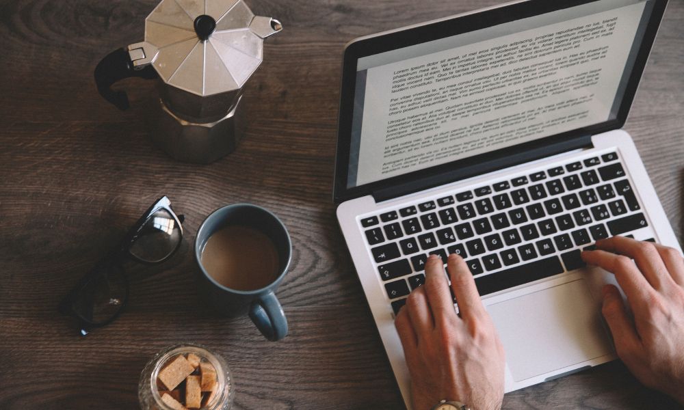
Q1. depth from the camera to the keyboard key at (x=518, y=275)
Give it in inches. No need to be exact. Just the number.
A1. 36

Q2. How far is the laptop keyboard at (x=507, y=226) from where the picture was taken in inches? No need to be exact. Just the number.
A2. 37

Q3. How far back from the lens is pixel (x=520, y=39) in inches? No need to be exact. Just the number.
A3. 33

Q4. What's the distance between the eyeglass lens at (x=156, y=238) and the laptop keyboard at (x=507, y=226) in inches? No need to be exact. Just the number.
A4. 14

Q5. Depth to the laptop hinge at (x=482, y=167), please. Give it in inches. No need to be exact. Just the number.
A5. 38

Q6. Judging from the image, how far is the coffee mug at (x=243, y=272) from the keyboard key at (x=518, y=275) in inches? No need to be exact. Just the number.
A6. 11

